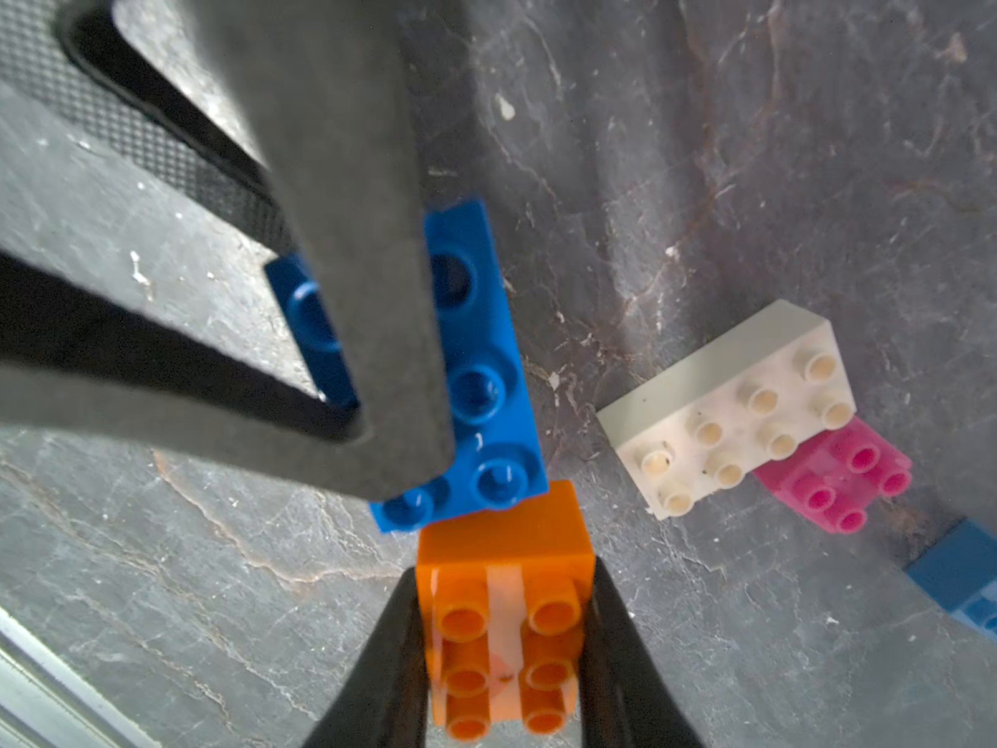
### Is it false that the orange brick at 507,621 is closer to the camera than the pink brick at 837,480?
no

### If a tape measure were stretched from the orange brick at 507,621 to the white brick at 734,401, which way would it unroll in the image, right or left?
right

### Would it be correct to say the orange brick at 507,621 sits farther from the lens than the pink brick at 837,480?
no

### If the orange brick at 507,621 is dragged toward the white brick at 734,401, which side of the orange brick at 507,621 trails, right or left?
left

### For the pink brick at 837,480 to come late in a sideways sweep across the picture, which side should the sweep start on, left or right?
left

